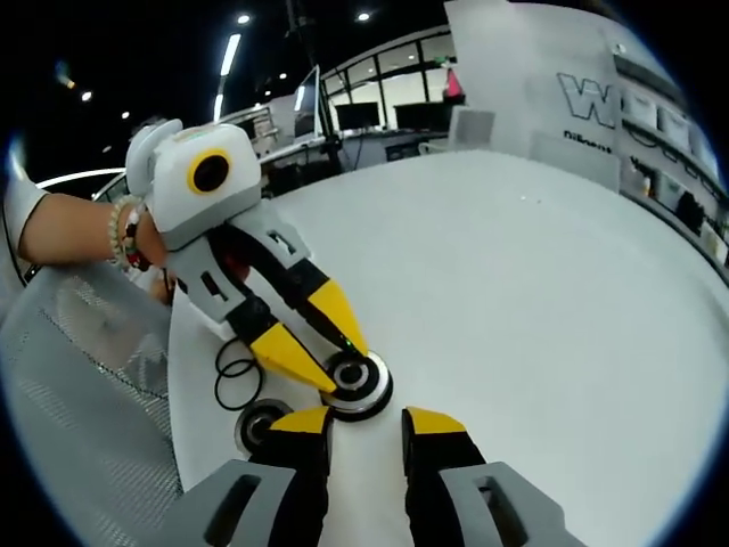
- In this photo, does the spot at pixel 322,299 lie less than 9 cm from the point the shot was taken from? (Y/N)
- N.
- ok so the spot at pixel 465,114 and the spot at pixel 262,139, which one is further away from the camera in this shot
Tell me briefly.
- the spot at pixel 262,139
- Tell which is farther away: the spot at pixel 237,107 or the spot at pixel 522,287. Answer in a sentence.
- The spot at pixel 237,107 is further.
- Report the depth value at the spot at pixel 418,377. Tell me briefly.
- Roughly 14 cm.
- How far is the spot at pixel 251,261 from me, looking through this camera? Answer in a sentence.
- The depth is 15 cm.
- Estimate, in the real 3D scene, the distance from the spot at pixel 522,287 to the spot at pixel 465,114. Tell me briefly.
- Estimated: 158 cm.
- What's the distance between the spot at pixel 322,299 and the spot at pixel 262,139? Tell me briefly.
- Roughly 488 cm in a straight line.
